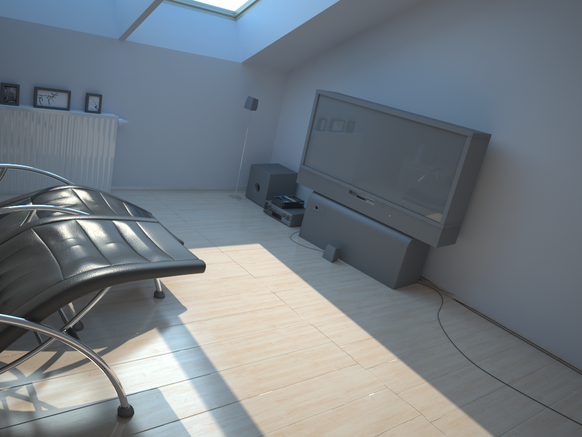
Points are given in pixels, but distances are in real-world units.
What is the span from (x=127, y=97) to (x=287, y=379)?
3426 mm

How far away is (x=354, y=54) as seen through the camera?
523 centimetres

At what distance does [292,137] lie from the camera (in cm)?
606

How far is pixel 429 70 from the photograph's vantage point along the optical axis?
4.54 m

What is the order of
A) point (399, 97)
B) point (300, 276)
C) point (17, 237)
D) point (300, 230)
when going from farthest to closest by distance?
point (300, 230)
point (399, 97)
point (300, 276)
point (17, 237)

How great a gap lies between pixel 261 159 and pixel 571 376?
13.3 feet

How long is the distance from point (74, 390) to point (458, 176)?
2991 millimetres

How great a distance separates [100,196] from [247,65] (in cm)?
281

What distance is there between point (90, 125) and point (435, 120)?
315 centimetres

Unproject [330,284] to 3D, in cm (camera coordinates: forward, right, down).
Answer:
(417, 33, 55)

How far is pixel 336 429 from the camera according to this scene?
253cm

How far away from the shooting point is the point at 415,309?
407 cm

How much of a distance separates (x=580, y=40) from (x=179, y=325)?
3380 millimetres

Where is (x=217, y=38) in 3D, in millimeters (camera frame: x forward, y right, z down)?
(5480, -800, -1950)

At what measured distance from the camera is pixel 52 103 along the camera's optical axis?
457cm

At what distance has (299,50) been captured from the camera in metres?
5.44

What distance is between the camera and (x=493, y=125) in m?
4.09

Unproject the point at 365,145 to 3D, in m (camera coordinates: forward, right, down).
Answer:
(4.53, 0.67, -0.65)

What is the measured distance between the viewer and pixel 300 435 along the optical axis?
244 cm

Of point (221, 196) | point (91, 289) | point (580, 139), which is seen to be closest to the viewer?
point (91, 289)

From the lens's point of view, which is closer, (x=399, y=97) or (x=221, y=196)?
(x=399, y=97)

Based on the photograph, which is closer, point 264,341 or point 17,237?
point 17,237

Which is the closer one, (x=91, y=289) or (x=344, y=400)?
(x=91, y=289)
